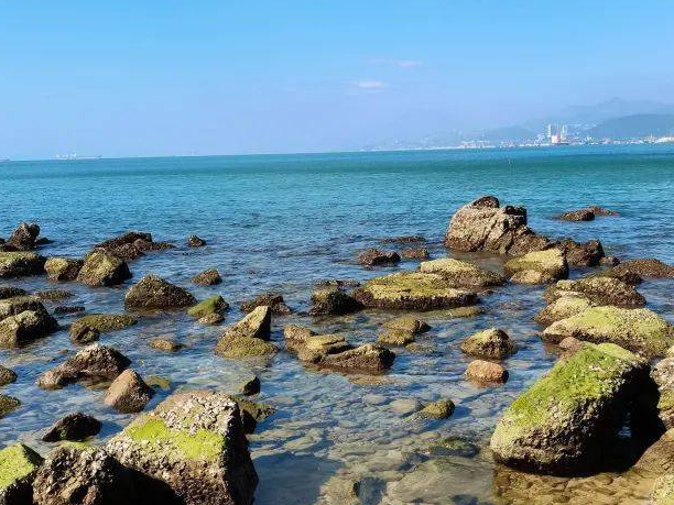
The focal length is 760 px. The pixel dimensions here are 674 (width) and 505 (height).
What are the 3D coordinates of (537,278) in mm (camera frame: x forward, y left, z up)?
(25904, -6976, -922)

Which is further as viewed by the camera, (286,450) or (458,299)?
(458,299)

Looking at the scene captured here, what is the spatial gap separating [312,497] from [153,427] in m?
2.34

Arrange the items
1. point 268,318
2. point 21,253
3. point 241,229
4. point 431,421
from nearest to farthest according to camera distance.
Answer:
point 431,421, point 268,318, point 21,253, point 241,229

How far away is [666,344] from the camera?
1605 centimetres

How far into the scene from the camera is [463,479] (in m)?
10.6

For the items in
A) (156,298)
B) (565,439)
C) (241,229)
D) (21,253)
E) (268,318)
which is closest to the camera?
(565,439)

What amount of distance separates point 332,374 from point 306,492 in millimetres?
5645

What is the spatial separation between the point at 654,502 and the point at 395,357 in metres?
8.72

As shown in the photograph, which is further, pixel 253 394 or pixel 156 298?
pixel 156 298

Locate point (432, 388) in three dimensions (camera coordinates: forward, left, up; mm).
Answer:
(14790, -1869, -2660)

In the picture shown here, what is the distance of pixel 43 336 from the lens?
2098 centimetres

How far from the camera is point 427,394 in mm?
14456

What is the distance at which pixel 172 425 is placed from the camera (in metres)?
10.5

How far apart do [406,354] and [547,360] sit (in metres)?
3.17

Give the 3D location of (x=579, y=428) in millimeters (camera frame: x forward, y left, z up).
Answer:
(10476, -3395, -2462)

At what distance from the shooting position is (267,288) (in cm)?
2687

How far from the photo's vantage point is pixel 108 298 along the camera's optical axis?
26.6 meters

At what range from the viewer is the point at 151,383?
15.8m

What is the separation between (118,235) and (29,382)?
3153 centimetres

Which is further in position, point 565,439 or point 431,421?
point 431,421

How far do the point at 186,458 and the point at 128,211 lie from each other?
6228 cm

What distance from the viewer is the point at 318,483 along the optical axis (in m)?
10.7
